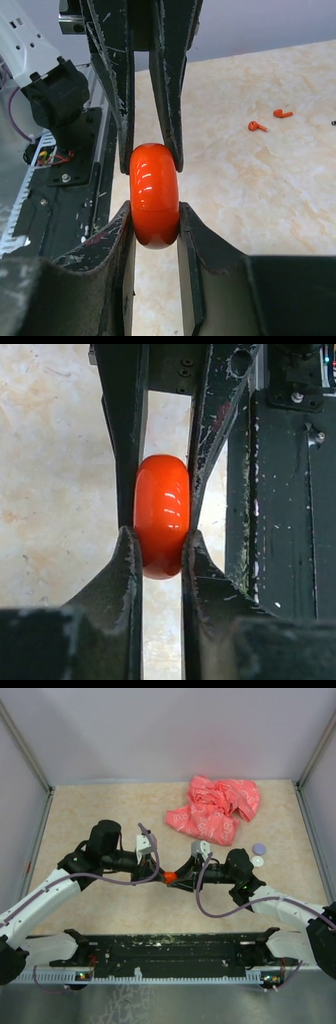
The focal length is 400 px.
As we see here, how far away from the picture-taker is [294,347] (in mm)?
453

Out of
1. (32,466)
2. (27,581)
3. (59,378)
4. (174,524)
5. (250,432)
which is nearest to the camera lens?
(174,524)

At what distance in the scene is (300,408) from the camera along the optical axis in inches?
17.67

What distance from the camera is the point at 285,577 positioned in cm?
39.7

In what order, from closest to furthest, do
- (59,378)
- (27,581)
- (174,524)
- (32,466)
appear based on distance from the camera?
(174,524) → (27,581) → (32,466) → (59,378)

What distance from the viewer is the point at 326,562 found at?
40.6 cm

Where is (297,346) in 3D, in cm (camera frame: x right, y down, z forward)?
(15.2, -19.3, 44.9)

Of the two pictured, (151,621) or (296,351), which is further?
(296,351)

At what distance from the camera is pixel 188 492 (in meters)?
0.146

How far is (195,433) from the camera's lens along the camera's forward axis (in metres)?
0.157

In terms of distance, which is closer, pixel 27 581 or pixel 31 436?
pixel 27 581

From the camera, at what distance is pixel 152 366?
181mm

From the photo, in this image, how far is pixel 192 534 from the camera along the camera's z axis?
13.8 cm

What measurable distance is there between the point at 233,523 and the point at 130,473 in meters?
0.263

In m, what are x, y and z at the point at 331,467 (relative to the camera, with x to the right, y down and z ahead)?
(0.182, -0.049, 0.439)

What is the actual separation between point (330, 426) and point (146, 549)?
0.392 metres

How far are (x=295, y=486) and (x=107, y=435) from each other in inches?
8.14

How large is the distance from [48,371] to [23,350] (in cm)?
3.6

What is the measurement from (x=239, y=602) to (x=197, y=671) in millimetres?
21

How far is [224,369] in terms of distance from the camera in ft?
0.458

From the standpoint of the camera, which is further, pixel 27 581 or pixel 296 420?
pixel 296 420

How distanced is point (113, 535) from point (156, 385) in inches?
8.08

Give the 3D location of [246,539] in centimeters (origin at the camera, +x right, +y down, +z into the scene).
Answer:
(8.0, 2.7, 40.5)
